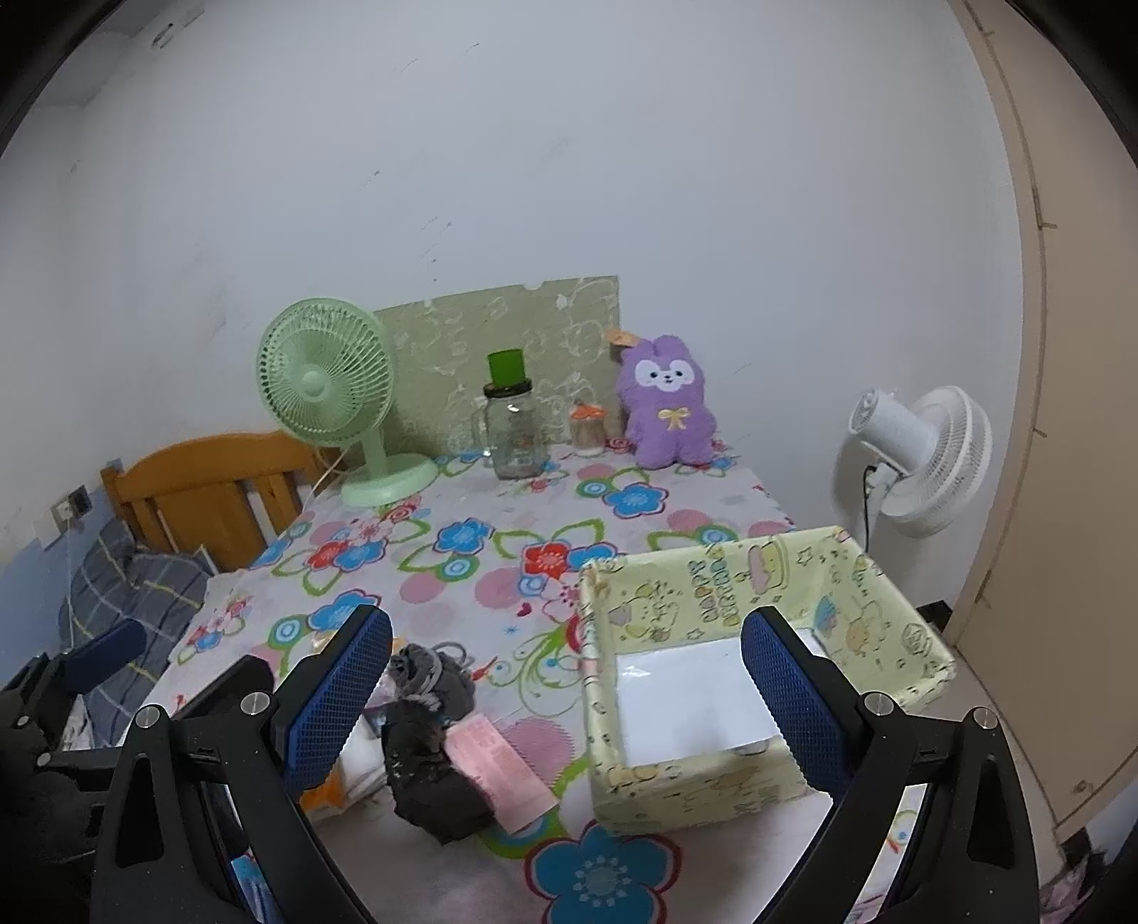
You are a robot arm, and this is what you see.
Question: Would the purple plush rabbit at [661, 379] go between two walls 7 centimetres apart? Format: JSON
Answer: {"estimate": false}

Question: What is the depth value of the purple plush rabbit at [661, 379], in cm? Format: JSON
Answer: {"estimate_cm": 63.2}

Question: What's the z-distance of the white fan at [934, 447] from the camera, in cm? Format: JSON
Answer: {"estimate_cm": 54.9}

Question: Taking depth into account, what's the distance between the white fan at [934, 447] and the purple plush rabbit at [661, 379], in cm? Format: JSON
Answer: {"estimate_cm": 50.0}

